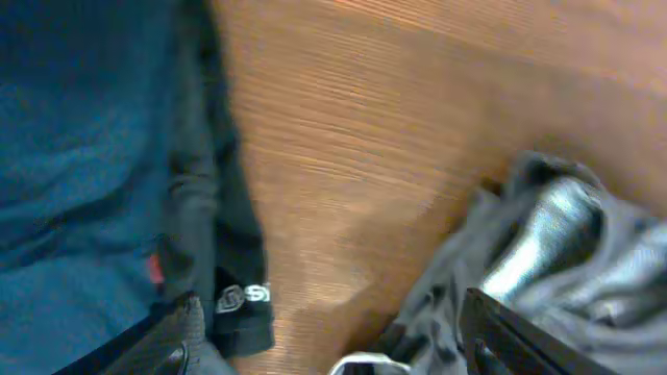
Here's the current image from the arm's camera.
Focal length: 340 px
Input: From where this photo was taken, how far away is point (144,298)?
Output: ~16.0 centimetres
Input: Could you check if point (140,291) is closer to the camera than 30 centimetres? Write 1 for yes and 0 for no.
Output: 1
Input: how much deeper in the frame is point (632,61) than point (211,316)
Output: ~4.4 centimetres
